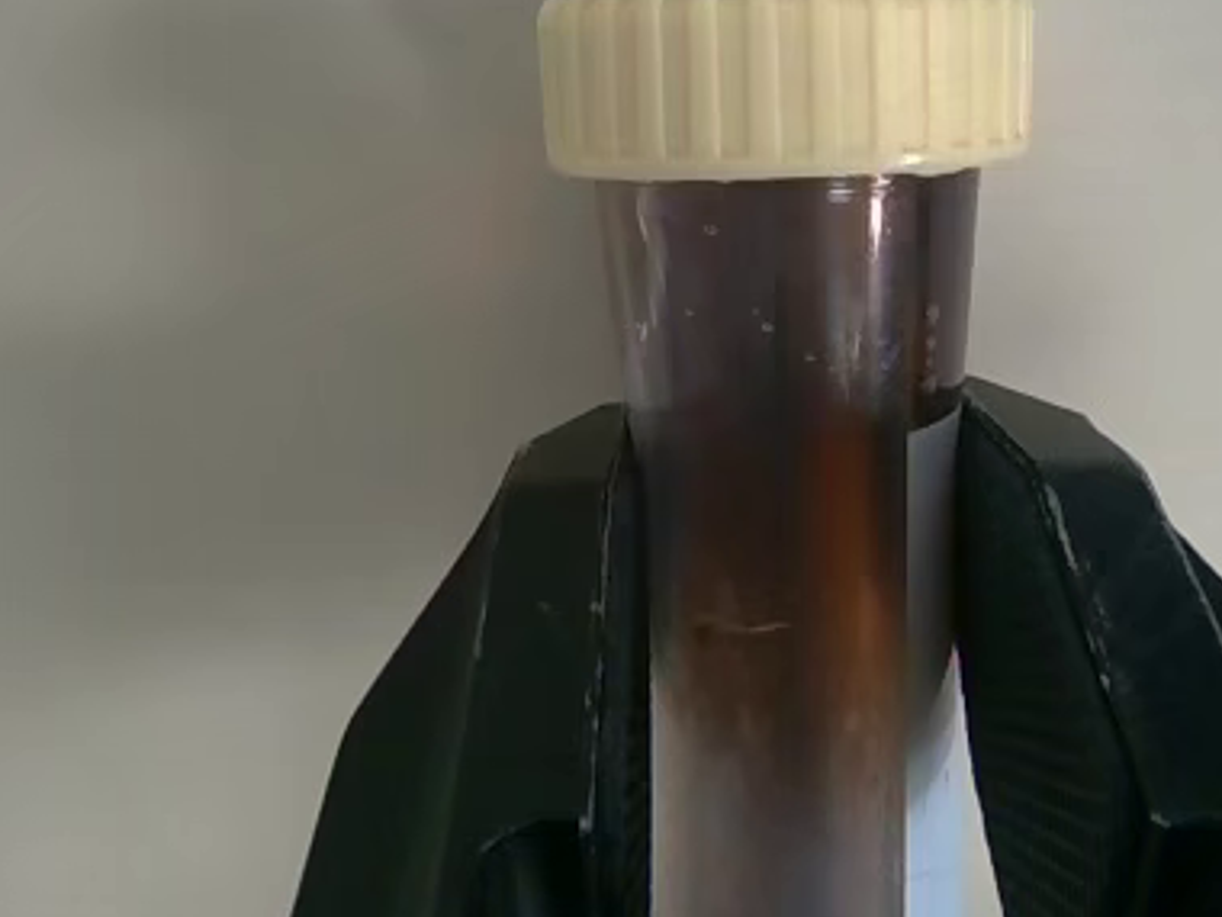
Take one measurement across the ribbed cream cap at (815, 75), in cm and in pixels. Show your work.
True size ≈ 3.1 cm
Edges: (545, 75), (1027, 75)
Apparent size = 1027 - 545 = 482 px
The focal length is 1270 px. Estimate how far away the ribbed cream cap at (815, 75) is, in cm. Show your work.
Distance from the camera = focal length * true size / apparent size = 1270 * 3.1 / 482 = 8.2 cm
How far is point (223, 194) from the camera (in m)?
0.103
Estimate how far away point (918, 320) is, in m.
0.082
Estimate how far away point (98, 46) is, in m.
0.101
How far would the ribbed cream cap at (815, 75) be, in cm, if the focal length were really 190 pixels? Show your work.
Distance from the camera = focal length * true size / apparent size = 190 * 3.1 / 482 = 1.2 cm
